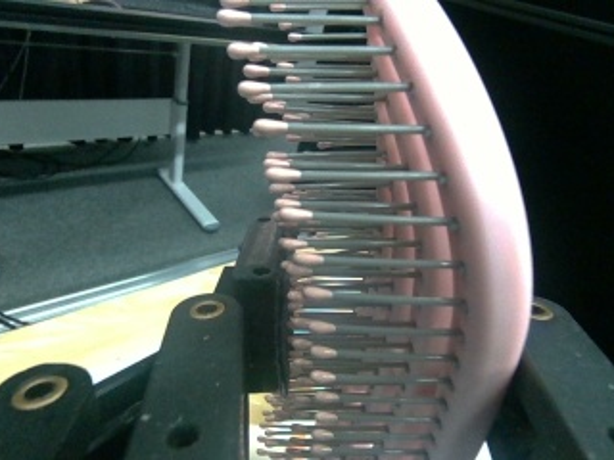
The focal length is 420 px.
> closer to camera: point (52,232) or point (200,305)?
Point (200,305).
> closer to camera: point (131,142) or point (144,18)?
Point (144,18).
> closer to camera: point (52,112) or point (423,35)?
Point (423,35).
